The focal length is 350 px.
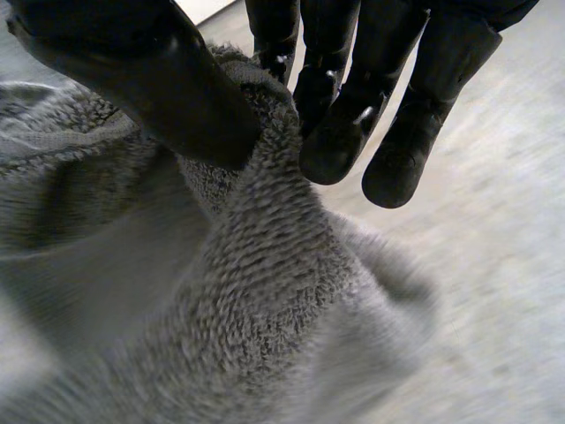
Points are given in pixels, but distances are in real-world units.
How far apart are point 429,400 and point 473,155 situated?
0.44 metres

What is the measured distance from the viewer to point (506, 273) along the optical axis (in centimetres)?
54.5

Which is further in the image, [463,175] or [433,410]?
[463,175]

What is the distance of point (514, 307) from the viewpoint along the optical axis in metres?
0.52

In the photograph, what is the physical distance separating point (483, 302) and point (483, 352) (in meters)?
0.07

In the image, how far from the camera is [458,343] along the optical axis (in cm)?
50.2

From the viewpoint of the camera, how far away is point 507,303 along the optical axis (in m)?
0.52

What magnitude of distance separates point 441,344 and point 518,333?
114 millimetres

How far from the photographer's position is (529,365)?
0.48 meters

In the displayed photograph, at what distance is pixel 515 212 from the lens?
1.947 ft

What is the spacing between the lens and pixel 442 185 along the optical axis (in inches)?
24.71

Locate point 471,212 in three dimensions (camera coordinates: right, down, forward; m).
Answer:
(0.333, 0.006, 0.599)

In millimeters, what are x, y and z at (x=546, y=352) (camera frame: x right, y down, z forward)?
(377, 203, 487)

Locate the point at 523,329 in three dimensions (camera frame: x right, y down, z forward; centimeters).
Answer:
(35.9, 17.6, 50.5)

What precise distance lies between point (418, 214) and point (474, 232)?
94mm

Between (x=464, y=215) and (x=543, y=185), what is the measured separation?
16.1cm

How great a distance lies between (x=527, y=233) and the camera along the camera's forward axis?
0.57m

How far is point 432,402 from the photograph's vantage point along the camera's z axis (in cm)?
46.6
